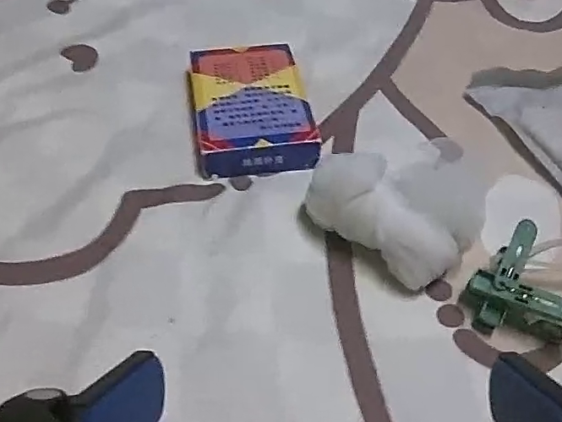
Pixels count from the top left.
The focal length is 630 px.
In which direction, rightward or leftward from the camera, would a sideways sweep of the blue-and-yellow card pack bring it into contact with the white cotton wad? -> Rightward.
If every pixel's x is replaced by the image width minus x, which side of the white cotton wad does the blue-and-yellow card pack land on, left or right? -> Right.
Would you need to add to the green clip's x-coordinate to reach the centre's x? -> No.
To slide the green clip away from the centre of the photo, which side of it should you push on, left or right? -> Left.
